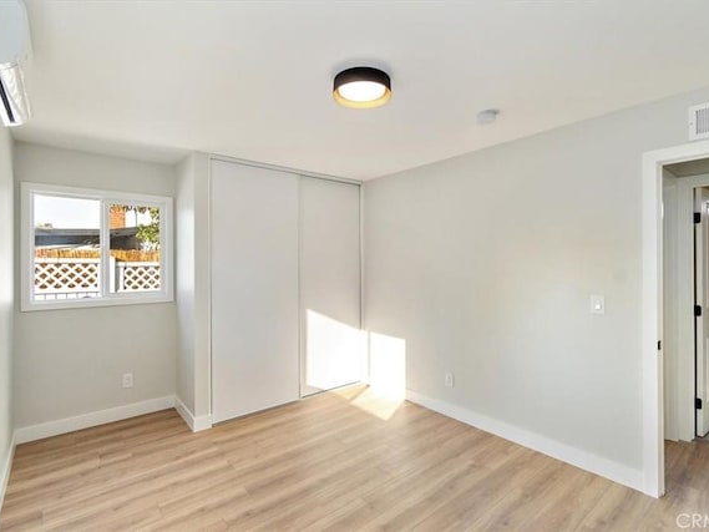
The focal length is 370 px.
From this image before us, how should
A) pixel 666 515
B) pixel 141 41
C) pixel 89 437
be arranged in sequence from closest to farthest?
pixel 141 41
pixel 666 515
pixel 89 437

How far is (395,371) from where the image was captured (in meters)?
4.15

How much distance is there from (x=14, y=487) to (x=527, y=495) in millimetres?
3362

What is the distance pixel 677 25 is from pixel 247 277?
3.41m

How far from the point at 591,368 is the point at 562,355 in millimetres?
203

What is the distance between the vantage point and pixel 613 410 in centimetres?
248

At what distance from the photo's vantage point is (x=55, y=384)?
3.29m

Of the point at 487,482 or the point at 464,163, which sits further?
the point at 464,163

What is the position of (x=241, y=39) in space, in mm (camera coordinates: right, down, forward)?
(-509, -1022, 1681)

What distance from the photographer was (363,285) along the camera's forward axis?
4538mm

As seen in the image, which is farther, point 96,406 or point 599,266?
point 96,406

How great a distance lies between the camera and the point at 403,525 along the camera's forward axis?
2.09 metres

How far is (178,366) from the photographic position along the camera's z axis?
3806 mm

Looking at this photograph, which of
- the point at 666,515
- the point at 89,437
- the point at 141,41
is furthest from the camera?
the point at 89,437

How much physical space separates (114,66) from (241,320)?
2.28 m

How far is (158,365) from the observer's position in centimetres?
379

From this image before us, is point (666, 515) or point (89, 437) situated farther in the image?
point (89, 437)

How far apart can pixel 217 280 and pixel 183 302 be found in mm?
466

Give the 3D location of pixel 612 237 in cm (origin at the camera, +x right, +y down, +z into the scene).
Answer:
(177, -20, 249)

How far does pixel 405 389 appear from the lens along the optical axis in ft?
13.2

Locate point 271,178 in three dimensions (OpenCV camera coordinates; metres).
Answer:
(-0.85, -0.89, 3.80)

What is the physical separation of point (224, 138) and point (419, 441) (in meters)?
2.95

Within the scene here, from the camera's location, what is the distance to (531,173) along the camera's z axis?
2.92m
